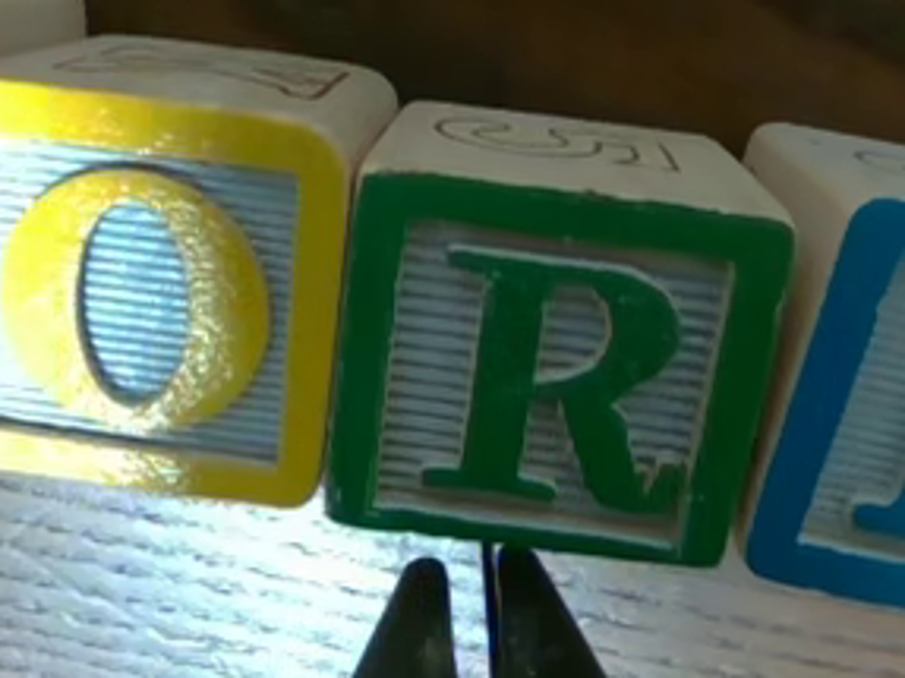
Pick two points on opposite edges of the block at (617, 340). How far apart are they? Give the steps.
Real size ≈ 2.9 cm
Endpoints: (349, 307), (772, 360)
Size in pixels = √((772 − 349)² + (360 − 307)²) = 426 px
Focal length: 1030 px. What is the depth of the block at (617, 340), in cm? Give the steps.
Distance from the camera = focal length × real size ÷ size in pixels = 1030 × 2.9 ÷ 426 = 7.0 cm
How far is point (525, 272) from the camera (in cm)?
6.9
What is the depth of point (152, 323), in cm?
7.2
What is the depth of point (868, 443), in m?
0.071
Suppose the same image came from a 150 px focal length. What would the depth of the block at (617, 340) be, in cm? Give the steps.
Distance from the camera = focal length × real size ÷ size in pixels = 150 × 2.9 ÷ 426 = 1.0 cm
